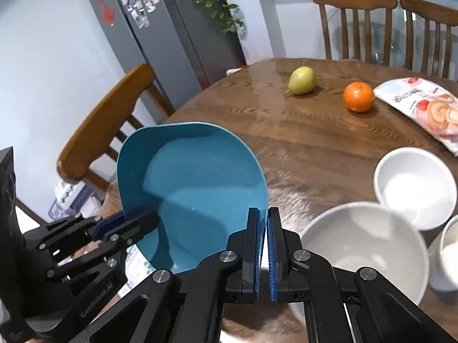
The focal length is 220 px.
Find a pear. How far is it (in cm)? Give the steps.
Pixel: (301, 80)
Opposite edges: (288, 80), (316, 80)
Size in the image = 316 - 288 = 28 px
True size ~ 5.7 cm
Distance from the camera = focal length * true size / size in the image = 220 * 5.7 / 28 = 44.8 cm
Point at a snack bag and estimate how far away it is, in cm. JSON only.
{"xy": [434, 111], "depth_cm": 26.7}
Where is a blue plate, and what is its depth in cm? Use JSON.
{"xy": [193, 188], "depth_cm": 15.7}
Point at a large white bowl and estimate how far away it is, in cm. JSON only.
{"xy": [364, 250], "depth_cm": 20.6}
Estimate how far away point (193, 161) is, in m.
0.153
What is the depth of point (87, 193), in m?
1.206
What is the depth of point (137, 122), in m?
0.567
